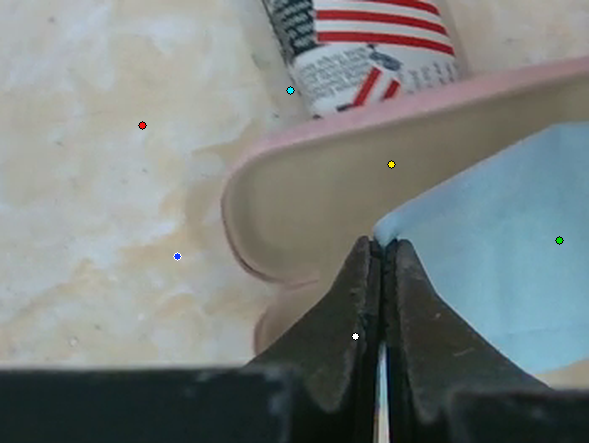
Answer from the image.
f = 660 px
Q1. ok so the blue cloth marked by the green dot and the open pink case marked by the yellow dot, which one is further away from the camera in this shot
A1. open pink case

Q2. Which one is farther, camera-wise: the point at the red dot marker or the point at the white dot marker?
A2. point at the red dot marker

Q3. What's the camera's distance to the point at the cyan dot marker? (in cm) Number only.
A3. 25.9

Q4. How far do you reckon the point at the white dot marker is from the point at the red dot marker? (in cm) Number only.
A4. 18.6

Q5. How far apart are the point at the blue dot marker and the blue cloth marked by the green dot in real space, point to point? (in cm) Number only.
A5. 13.7

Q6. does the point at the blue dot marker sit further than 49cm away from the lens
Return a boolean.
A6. False

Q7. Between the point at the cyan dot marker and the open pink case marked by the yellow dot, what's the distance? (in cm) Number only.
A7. 6.0

